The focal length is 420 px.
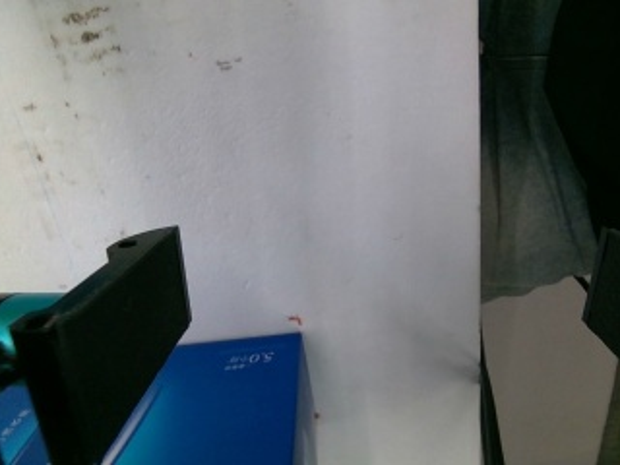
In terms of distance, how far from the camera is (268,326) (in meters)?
0.333

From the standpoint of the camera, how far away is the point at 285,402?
26.1cm

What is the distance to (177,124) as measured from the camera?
0.932 feet

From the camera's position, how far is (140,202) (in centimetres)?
30.2

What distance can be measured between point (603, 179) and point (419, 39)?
18.8 centimetres

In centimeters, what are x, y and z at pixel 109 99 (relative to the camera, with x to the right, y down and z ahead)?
(-12.7, -8.5, 28.0)

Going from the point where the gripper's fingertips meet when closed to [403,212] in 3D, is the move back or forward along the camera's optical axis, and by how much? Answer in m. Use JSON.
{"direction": "forward", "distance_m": 0.191}

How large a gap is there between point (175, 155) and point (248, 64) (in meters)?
0.078

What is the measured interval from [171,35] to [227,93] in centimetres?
4.6

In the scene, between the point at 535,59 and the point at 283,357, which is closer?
the point at 283,357

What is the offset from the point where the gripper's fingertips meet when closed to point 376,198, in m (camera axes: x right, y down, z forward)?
(0.028, -0.026, 0.187)

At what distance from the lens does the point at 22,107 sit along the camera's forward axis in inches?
11.14

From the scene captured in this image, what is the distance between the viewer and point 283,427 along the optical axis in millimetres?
243

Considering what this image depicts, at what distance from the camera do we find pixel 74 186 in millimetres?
299

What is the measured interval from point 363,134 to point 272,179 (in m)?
0.069

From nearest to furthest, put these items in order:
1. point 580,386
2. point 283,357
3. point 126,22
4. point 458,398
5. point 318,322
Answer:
point 126,22 → point 283,357 → point 318,322 → point 458,398 → point 580,386

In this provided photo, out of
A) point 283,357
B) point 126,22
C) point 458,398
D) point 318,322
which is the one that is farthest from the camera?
point 458,398

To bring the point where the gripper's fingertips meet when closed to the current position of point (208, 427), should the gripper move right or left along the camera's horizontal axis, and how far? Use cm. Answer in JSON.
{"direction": "left", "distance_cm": 7.9}

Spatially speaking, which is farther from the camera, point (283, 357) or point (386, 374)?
point (386, 374)

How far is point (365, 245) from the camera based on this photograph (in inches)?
12.18

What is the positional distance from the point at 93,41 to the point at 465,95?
23.7cm

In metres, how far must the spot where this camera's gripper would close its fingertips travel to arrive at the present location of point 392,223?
0.198

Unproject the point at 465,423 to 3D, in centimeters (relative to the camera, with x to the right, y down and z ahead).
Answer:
(14.0, 17.1, 36.4)

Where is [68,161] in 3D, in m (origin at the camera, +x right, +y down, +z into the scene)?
(-0.159, -0.047, 0.294)

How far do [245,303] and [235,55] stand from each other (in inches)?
6.89

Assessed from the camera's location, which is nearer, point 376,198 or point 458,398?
point 376,198

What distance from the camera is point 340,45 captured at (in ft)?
0.870
